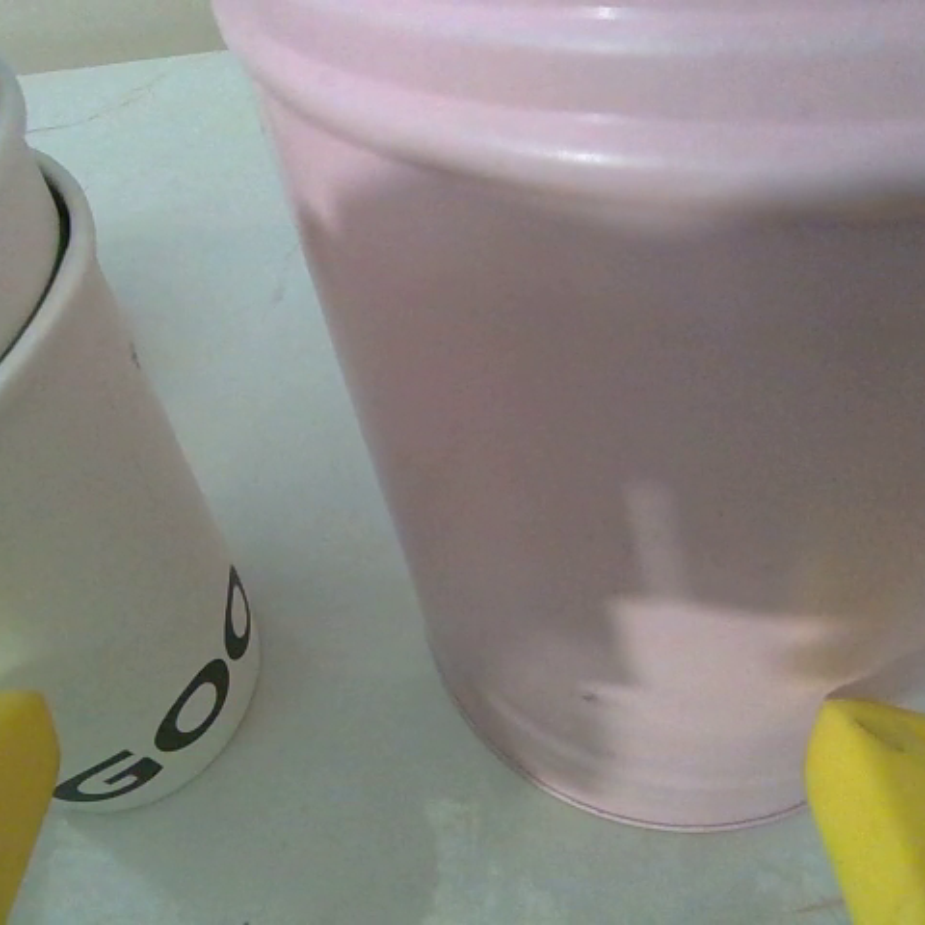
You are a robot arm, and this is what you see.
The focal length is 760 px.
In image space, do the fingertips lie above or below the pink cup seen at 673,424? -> below
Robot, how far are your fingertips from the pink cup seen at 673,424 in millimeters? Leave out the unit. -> 54
